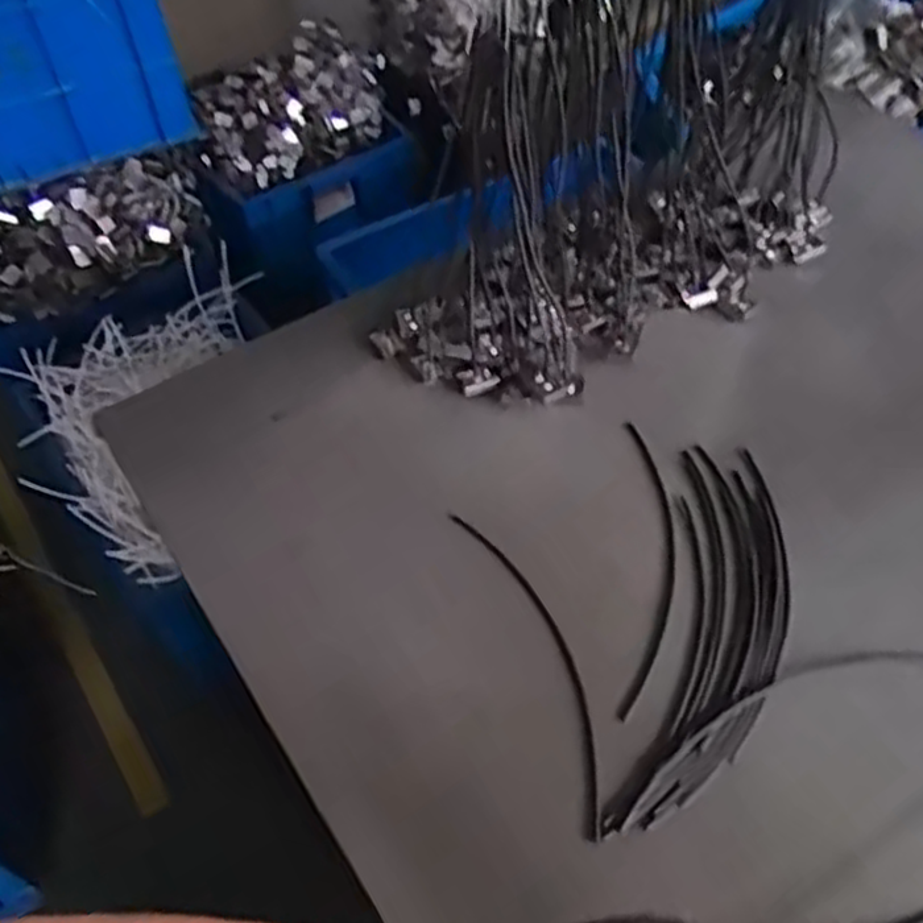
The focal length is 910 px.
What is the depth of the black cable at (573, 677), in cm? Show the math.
Edges: (459, 516), (599, 840)
True size ≈ 26.4 cm
Apparent size = √((599 − 459)² + (840 − 516)²) = 353 px
Distance = focal length × true size / apparent size = 910 × 26.4 / 353 = 68.1 cm
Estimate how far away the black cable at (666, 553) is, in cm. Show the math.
Edges: (631, 422), (625, 723)
True size ≈ 23.7 cm
Apparent size = √((631 − 625)² + (723 − 422)²) = 301 px
Distance = focal length × true size / apparent size = 910 × 23.7 / 301 = 71.7 cm
